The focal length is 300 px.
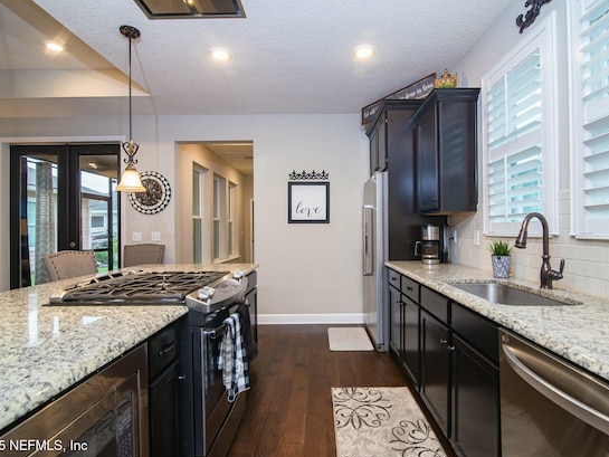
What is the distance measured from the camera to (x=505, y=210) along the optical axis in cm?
197

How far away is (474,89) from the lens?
2295 mm

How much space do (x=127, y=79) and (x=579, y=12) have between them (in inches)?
153

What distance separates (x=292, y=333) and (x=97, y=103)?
3.45 m

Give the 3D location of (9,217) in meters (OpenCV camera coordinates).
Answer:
(-3.76, -0.14, 4.13)

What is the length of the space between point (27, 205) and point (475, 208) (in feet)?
17.4

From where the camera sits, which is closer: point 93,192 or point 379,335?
point 379,335

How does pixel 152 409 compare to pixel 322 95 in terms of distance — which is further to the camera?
pixel 322 95

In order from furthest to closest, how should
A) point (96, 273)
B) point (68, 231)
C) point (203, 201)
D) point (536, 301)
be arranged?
point (203, 201), point (68, 231), point (96, 273), point (536, 301)

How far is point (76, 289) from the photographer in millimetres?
1455

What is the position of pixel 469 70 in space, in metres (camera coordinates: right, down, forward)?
(1.40, -1.33, 2.48)

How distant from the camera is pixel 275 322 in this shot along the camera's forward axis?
393 cm

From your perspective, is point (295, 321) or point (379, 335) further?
point (295, 321)

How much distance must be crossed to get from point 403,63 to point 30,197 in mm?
4824

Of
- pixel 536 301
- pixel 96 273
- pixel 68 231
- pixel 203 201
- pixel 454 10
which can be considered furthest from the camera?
pixel 203 201

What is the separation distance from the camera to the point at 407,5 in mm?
1980

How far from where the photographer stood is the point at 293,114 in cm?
395

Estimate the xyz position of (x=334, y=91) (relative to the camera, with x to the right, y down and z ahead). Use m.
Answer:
(0.34, -1.48, 3.27)

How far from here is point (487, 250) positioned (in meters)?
2.22

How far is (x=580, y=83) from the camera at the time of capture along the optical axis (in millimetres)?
1359

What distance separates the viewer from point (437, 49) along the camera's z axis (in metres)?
2.48

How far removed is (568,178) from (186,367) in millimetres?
2042

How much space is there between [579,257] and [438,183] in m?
1.13
